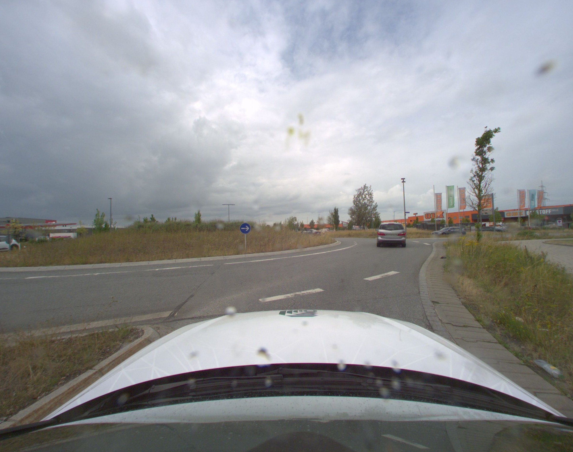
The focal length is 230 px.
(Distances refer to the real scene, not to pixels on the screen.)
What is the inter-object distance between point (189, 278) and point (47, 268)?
23.3 ft

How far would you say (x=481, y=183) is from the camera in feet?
37.3

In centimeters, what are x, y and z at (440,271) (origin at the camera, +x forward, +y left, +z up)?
(676, -459, -133)

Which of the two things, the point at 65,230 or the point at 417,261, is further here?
the point at 65,230

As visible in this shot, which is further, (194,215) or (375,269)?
(194,215)

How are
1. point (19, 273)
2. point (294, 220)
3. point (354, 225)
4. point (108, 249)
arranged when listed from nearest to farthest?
point (19, 273) < point (108, 249) < point (354, 225) < point (294, 220)

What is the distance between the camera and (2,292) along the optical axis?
5.98m

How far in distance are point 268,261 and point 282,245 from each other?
165 inches

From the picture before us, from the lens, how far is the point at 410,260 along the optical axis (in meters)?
8.62

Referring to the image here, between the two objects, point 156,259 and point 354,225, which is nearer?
point 156,259

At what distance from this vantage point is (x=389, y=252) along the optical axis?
1126 centimetres

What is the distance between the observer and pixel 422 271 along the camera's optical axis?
269 inches

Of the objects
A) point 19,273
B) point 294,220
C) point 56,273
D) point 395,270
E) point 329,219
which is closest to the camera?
point 395,270

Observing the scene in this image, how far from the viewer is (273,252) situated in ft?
39.8

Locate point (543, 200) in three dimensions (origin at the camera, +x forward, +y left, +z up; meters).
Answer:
(52.01, -60.08, 5.79)

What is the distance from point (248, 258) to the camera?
407 inches

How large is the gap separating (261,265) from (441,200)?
4700cm

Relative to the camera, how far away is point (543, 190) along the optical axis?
52.0 meters

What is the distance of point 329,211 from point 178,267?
7111cm

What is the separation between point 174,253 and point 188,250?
2.35 feet

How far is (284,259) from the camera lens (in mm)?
10014

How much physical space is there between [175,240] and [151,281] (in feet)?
27.4

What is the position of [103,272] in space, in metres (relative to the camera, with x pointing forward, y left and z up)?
(8.27, 6.27, -1.57)
